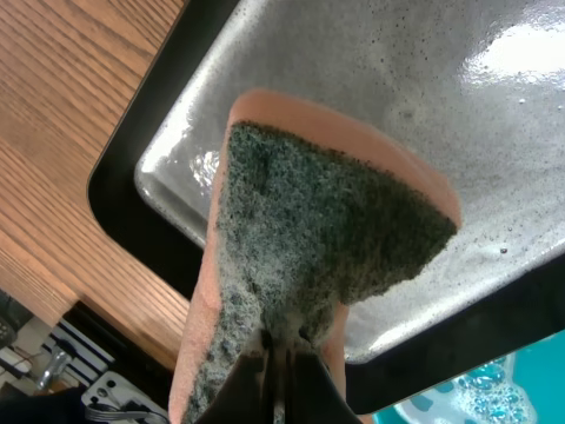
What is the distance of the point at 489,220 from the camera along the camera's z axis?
17.2 centimetres

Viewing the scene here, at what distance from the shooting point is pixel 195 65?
0.559ft

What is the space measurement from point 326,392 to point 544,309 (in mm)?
142

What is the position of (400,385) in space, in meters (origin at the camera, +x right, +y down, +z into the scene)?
(0.061, 0.090, 0.198)

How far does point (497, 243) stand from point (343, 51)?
0.363 feet

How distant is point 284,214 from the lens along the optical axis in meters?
0.086

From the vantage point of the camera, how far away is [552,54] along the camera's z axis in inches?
5.46

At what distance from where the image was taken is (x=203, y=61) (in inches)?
6.71

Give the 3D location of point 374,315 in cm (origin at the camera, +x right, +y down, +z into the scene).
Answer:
(5.1, 5.7, 21.3)

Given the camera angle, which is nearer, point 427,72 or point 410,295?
point 427,72

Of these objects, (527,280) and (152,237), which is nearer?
(527,280)

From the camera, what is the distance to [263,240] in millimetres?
88

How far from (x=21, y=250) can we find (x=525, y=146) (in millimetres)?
328

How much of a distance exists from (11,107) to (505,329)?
0.955ft

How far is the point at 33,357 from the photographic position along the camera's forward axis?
178.7cm

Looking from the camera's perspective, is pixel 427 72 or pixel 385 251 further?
pixel 427 72

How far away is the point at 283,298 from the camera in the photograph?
3.52 inches
